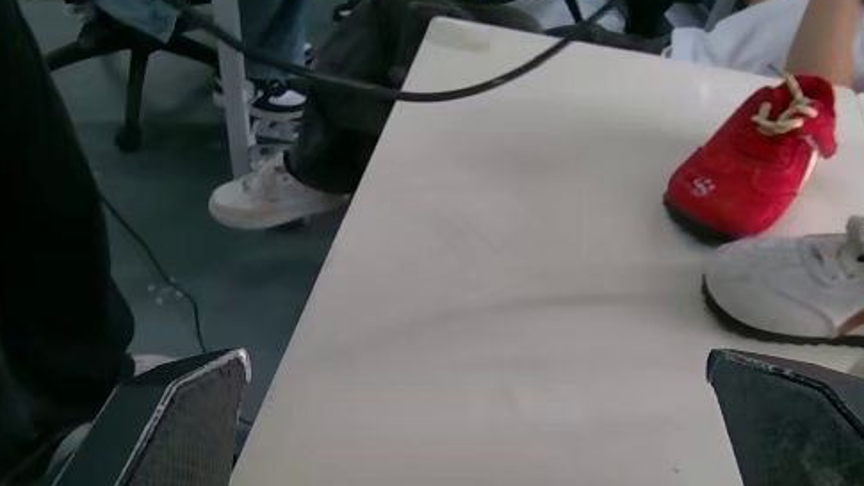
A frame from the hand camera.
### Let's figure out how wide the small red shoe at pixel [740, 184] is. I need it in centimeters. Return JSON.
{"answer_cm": 6.6}

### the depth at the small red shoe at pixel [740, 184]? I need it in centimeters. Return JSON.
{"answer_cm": 43.0}

